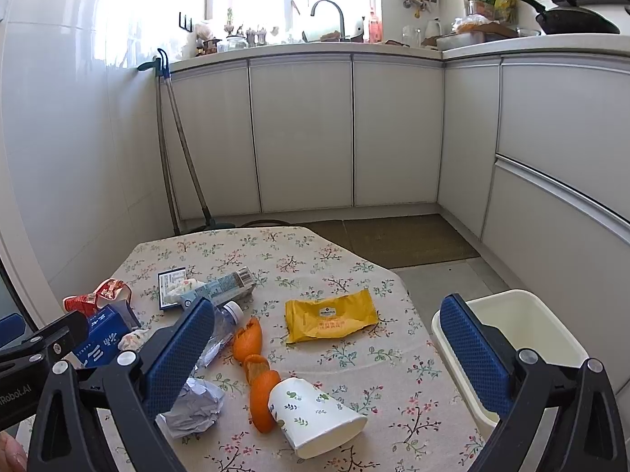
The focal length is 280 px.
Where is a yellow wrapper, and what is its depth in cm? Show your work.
Location: (338, 317)
Edges: (286, 323), (375, 309)
Size in the image = sqrt((375 - 286)**2 + (323 - 309)**2) = 90 px
Actual size ~ 13.0 cm
Distance = focal length * actual size / size in the image = 280 * 13.0 / 90 = 40.4 cm
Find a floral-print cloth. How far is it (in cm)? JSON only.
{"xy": [418, 441], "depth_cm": 21.4}
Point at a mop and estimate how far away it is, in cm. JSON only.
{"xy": [161, 65], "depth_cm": 72.2}
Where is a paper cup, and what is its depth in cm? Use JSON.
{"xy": [313, 420], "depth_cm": 20.5}
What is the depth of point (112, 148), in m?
0.67
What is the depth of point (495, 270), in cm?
87.9
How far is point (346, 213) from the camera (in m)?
1.27
